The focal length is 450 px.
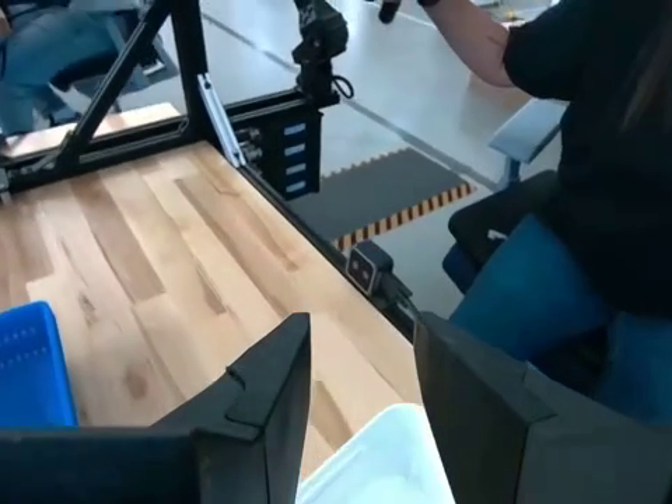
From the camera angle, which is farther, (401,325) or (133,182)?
(133,182)

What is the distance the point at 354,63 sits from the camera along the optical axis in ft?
11.99

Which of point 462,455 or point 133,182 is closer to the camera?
point 462,455

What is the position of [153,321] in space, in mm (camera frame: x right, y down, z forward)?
(-196, 74, 482)

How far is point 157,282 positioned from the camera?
0.53m

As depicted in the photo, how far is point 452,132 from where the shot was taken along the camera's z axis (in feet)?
9.40

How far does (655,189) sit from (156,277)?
652 millimetres

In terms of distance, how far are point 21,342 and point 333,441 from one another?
300mm

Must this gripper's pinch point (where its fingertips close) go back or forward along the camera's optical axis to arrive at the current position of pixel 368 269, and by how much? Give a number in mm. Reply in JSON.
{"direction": "forward", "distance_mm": 389}

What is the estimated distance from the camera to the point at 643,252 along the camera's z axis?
0.65 meters

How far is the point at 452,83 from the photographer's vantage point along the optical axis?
3444mm

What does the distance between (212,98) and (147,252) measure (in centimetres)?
30.0

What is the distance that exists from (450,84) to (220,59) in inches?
67.98

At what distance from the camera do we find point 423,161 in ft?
8.51

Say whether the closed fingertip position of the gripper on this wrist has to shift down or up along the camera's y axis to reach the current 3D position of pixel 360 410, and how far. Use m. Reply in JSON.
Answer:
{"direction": "down", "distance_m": 0.126}

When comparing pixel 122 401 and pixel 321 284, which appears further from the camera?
pixel 321 284

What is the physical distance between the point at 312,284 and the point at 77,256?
29.5 cm

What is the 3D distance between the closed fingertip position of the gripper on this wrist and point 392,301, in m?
0.40

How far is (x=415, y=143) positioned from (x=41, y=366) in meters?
2.55

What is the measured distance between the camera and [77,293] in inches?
20.01

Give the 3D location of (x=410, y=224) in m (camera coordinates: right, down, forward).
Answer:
(0.352, -0.128, 2.147)

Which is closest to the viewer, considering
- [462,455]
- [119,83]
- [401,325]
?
[462,455]

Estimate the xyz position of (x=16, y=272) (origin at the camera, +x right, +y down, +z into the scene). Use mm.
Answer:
(-382, 24, 529)

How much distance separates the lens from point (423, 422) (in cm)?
27.9

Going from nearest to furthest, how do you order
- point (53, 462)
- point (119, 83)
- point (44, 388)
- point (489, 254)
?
point (53, 462) → point (44, 388) → point (119, 83) → point (489, 254)

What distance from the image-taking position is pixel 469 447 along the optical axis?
0.08 m

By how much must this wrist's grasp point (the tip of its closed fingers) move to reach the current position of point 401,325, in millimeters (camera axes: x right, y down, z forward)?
(62, 59, 381)
